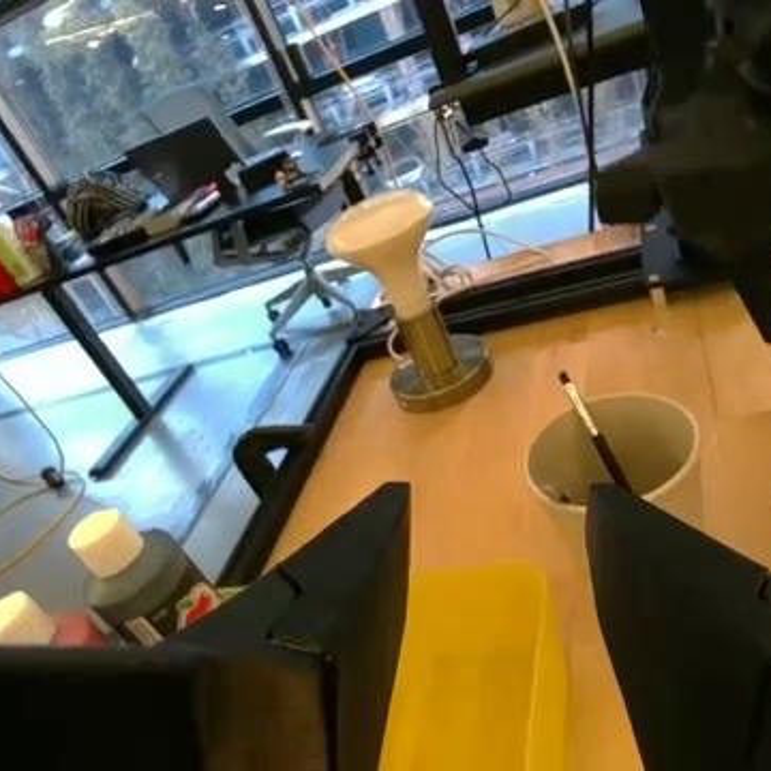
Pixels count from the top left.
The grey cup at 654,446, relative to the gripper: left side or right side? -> Right
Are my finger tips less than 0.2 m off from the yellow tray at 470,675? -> No
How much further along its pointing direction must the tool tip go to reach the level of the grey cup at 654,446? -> 0.226 m
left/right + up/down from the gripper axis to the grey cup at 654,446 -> 0.102 m to the right / 0.091 m down
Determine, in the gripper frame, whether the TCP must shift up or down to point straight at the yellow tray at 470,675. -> Down
